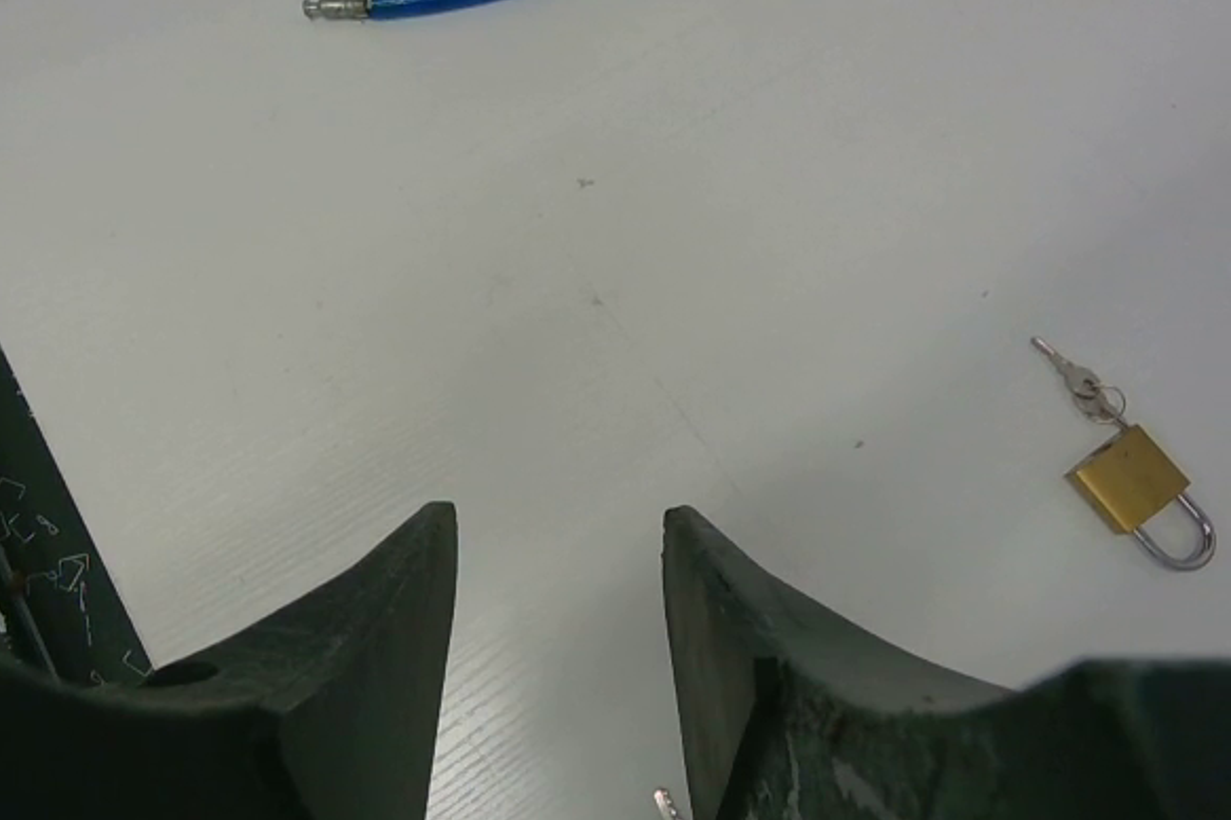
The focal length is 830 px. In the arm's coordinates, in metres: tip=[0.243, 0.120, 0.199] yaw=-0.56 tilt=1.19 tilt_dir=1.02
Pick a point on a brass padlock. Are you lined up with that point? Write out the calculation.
Brass padlock: pixel (1126, 478)
Going straight down, the gripper lands at: (572, 622)
Error right in the image ≈ 0.226 m
Error up in the image ≈ 0.056 m
Image right, in the arm's axes = (cos(yaw), sin(yaw)) = (cos(-0.56), sin(-0.56)) = (0.847, -0.531)
Image up, in the arm's axes = (-sin(yaw), cos(yaw)) = (0.531, 0.847)
Move = error right × image right + error up × image up = 0.226 × (0.847, -0.531) + 0.056 × (0.531, 0.847) = (0.221, -0.073) m
Target = tip + move = (0.243, 0.120) + (0.221, -0.073) = (0.464, 0.047) m
Length of the move = √(0.221² + (-0.073)²) = 0.233 m
Lined up (within 0.02 m)? 0.233 ≥ 0.02, so no
